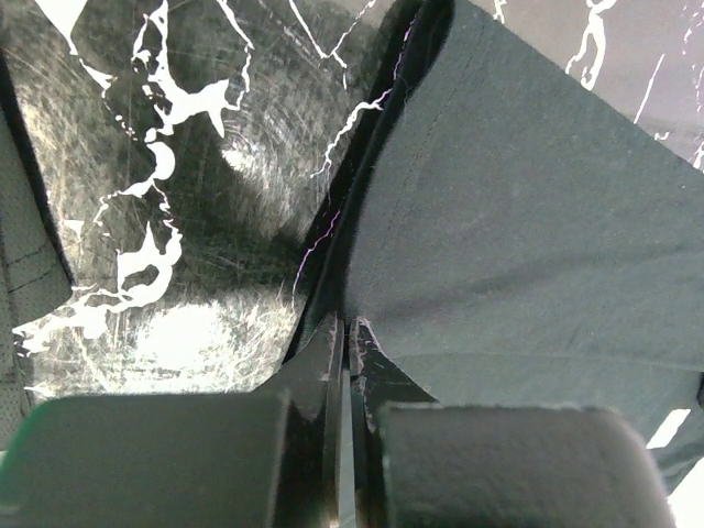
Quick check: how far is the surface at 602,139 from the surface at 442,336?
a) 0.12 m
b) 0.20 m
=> a
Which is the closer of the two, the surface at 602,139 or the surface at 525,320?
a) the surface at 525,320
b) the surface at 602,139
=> b
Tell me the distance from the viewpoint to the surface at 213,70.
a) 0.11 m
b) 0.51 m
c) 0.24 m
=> a
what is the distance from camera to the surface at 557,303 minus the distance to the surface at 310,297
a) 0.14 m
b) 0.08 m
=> b
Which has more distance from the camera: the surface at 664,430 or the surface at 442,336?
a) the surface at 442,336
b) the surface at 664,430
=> b
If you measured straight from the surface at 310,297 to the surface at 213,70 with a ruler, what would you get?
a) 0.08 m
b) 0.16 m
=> a
